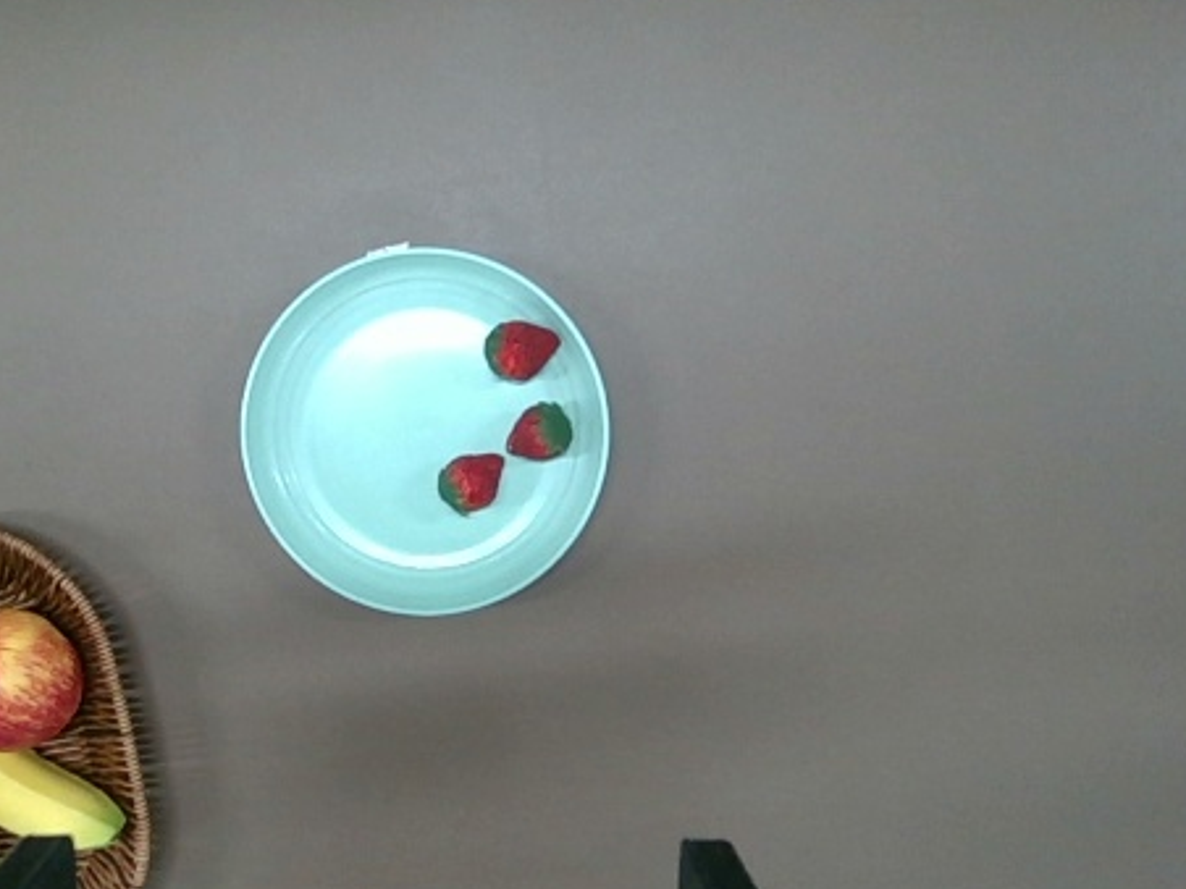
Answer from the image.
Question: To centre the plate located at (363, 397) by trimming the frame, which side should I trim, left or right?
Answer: right

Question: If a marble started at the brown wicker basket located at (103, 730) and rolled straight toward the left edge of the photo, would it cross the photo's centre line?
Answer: no

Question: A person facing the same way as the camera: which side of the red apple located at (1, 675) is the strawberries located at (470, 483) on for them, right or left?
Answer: right

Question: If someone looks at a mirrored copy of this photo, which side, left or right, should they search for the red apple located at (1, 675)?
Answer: right

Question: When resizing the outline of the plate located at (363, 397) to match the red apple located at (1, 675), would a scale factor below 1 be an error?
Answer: no

